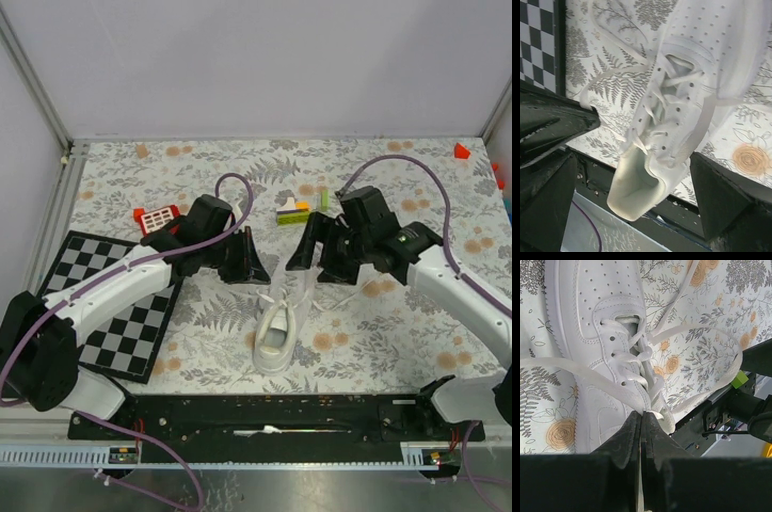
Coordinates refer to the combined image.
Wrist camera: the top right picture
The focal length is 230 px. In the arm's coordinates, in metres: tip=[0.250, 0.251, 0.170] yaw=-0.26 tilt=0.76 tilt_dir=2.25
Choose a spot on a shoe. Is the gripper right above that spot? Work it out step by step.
Shoe: pixel (633, 173)
Where the gripper would land: (694, 113)
Gap right in the image ~ -0.061 m
Gap up in the image ~ -0.088 m
Image right, in the arm's axes = (cos(yaw), sin(yaw)) = (cos(-0.26), sin(-0.26)) = (0.966, -0.257)
Image up, in the arm's axes = (-sin(yaw), cos(yaw)) = (0.257, 0.966)
Move = gap right * image right + gap up * image up = -0.061 * (0.966, -0.257) + (-0.088) * (0.257, 0.966) = (-0.082, -0.069) m
Goal = tip + move = (0.250, 0.251) + (-0.082, -0.069) = (0.168, 0.182) m
Distance to move = sqrt((-0.082)**2 + (-0.069)**2) = 0.107 m
Lined up (within 0.02 m)? 0.107 >= 0.02, so no
